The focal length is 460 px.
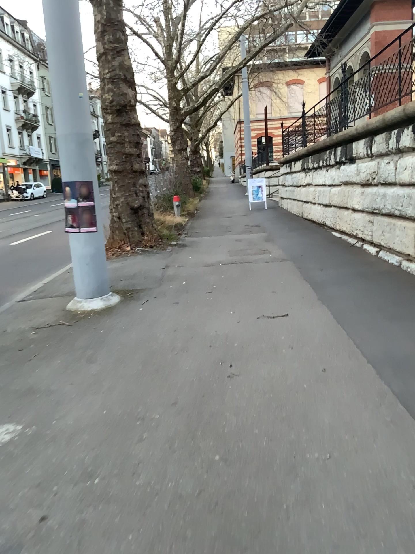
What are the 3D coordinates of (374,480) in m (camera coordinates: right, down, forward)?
(0.80, 1.00, 2.19)

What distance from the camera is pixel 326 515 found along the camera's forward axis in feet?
6.59

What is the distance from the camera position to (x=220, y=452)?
253 centimetres

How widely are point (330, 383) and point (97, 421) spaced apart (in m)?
1.60

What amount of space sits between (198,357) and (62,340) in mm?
1527

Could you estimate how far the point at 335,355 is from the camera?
366cm

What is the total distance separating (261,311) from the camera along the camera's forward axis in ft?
15.9

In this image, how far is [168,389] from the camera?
3307 millimetres

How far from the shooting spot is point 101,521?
209 cm

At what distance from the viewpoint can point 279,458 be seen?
2.42 metres

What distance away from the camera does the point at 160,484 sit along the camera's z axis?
2.31m

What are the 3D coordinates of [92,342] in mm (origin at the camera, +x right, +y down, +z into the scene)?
(-1086, 678, 4402)

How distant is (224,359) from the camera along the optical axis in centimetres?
374

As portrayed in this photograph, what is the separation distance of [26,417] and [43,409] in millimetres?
129

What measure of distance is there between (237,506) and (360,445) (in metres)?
0.79

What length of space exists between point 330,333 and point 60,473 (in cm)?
256

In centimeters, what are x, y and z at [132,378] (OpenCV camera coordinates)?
(-57, 83, 354)

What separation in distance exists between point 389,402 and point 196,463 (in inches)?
51.0
